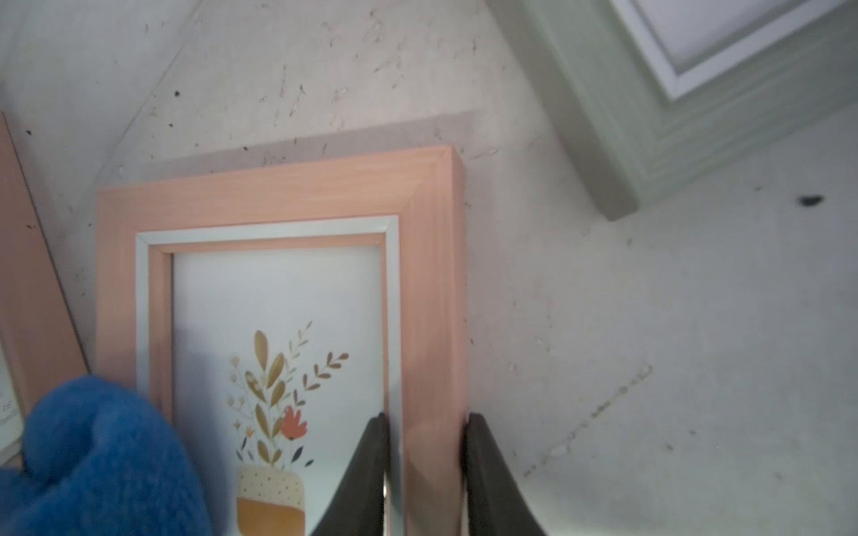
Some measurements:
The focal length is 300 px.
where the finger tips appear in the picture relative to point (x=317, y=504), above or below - Above.
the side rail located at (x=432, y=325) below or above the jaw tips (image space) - Above.
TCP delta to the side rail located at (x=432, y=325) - Right 0.2 cm; up 2.8 cm; forward 1.7 cm.
